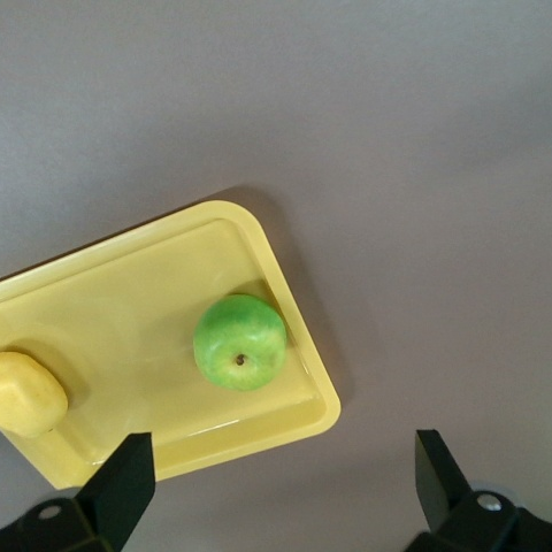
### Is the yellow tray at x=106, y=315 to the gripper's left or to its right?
left

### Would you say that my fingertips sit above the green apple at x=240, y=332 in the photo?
No.

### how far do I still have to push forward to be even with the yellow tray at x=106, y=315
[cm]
That'd be 25.9 centimetres.

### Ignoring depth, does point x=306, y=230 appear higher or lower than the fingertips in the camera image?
Point x=306, y=230 is higher in the camera image.

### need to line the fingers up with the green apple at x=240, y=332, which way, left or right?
Left for the green apple at x=240, y=332.

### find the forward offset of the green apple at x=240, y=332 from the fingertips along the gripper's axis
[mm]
About 194 millimetres.

